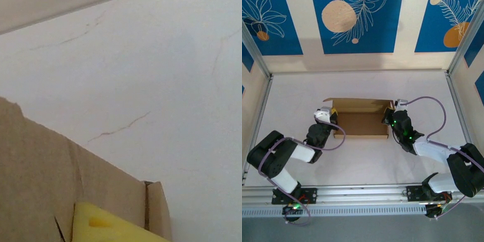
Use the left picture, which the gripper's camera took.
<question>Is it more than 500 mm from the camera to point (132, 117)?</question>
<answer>No.</answer>
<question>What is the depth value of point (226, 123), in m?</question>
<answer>Approximately 0.280 m.</answer>
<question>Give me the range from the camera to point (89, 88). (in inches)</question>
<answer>Approximately 13.8 in.</answer>
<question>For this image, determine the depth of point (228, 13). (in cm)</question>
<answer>Approximately 36.4 cm.</answer>
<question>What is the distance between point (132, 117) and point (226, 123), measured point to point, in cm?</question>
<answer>Approximately 8.0 cm.</answer>
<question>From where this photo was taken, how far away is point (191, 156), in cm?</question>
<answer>Approximately 27.0 cm.</answer>
